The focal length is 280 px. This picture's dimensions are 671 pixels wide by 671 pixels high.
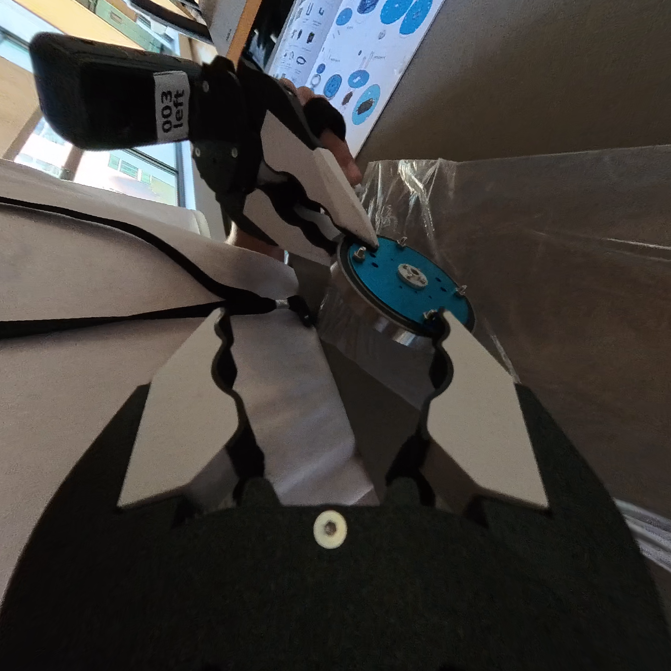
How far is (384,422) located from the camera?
0.223m

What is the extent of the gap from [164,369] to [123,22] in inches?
229.24

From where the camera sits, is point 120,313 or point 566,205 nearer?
point 566,205

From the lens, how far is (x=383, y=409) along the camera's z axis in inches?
8.87

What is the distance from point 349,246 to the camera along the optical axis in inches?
6.51

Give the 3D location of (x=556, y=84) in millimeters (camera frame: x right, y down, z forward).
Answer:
(134, -152, 170)

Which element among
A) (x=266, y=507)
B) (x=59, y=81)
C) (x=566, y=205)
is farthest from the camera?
(x=566, y=205)

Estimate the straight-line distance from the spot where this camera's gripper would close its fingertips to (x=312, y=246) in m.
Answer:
0.053

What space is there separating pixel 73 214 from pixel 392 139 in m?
0.273

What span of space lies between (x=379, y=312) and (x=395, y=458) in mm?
129

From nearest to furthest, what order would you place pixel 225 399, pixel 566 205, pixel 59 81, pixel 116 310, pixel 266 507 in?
1. pixel 266 507
2. pixel 225 399
3. pixel 59 81
4. pixel 566 205
5. pixel 116 310

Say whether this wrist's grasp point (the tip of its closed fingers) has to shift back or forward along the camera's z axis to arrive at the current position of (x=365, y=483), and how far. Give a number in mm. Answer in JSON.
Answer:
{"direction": "forward", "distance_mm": 75}

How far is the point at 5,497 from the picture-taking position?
0.128m

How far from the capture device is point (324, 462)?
0.224 meters

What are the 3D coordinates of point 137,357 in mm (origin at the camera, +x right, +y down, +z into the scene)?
(-134, 15, 191)

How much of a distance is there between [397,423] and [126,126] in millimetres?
253

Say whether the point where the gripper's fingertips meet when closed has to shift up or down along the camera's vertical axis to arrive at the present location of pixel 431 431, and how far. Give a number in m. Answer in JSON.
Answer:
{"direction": "down", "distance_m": 0.039}

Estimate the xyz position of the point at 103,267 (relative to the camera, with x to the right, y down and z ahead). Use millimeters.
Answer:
(-170, -50, 206)

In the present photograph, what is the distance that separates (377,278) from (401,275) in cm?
1.8

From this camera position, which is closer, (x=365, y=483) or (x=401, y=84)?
(x=365, y=483)

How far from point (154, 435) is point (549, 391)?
0.177m

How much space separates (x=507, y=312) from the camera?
0.558 feet

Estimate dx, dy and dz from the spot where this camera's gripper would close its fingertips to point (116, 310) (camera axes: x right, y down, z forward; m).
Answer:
(-0.151, -0.002, 0.043)

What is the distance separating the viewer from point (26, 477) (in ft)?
0.441

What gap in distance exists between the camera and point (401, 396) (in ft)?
0.707

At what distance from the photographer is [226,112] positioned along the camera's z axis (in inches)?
6.99
